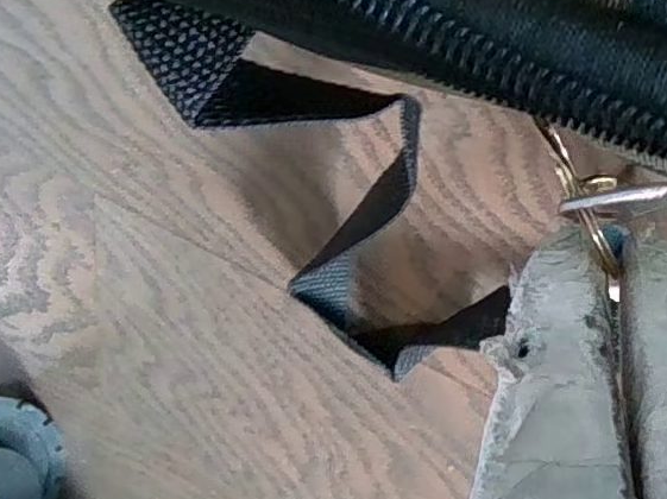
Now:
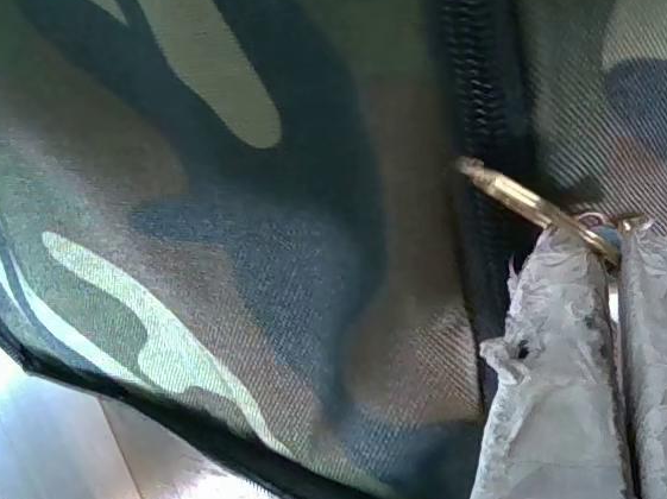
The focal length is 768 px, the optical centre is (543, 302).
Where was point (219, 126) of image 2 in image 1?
out of view
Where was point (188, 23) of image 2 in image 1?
out of view
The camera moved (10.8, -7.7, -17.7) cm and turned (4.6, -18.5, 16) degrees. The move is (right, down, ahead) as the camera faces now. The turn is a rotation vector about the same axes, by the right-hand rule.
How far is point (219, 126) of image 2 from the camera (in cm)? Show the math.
Same point in image 1: out of view, so can't triangulate
Estimated depth ≈ 18.5 cm
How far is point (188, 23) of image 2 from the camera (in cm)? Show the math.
Same point in image 1: out of view, so can't triangulate
Estimated depth ≈ 17.6 cm
